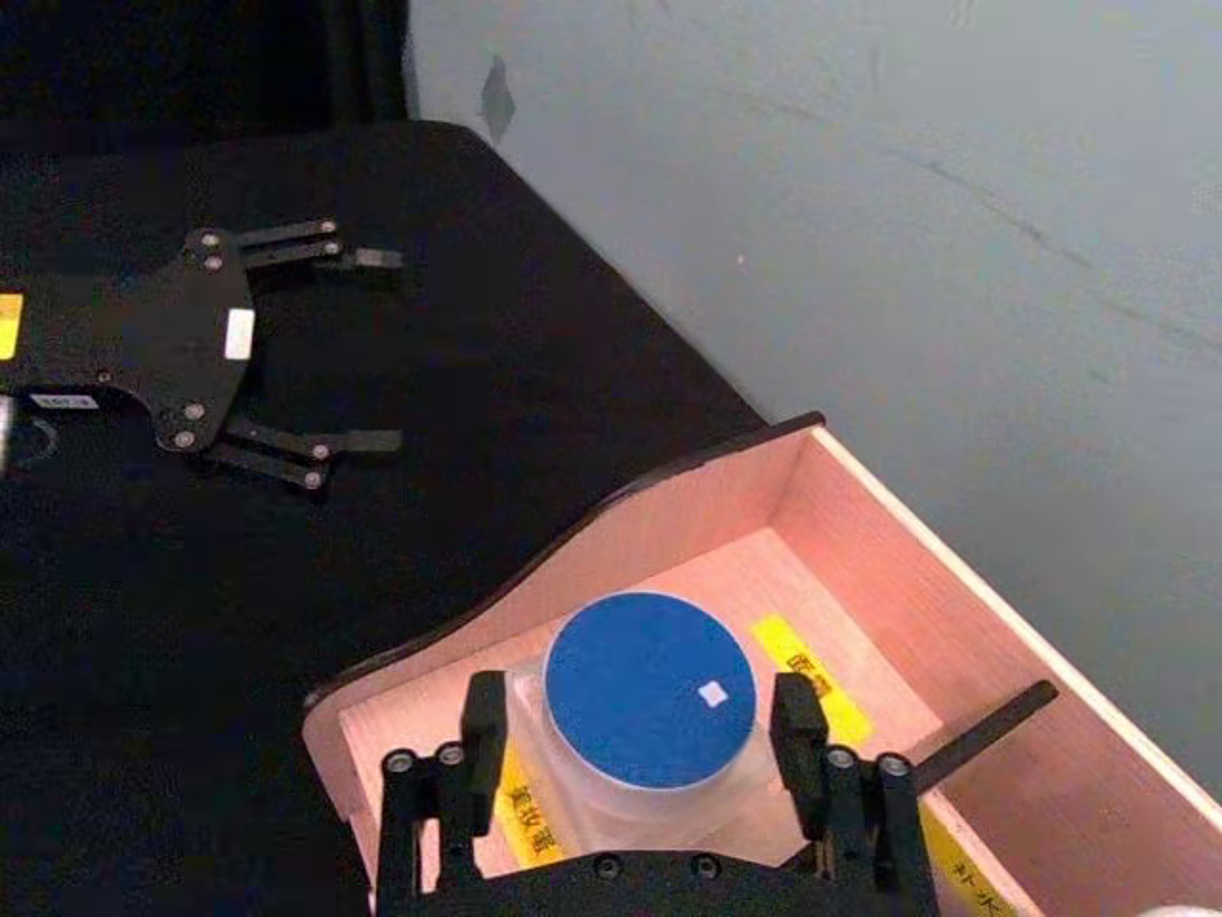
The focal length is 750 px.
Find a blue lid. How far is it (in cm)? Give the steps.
Pixel: (642, 688)
Edges: (558, 637), (744, 744)
Size in the image = √((744 - 558)² + (744 - 637)²) = 215 px
Real size ≈ 5.1 cm
Depth = focal length × real size / size in the image = 750 × 5.1 / 215 = 17.8 cm
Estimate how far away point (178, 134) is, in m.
0.740
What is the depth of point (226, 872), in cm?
26.6
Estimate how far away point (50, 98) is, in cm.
67.0
